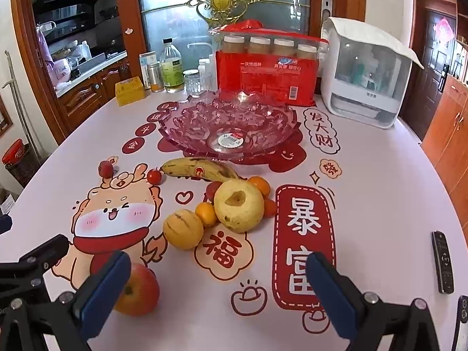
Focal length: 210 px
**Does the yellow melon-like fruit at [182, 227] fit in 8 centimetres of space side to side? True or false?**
true

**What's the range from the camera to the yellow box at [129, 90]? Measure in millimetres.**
609 millimetres, roughly.

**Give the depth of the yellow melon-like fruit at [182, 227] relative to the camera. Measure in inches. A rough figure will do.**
Somewhere near 10 inches.

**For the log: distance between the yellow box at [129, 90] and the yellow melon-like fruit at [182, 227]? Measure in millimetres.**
They're about 595 millimetres apart.

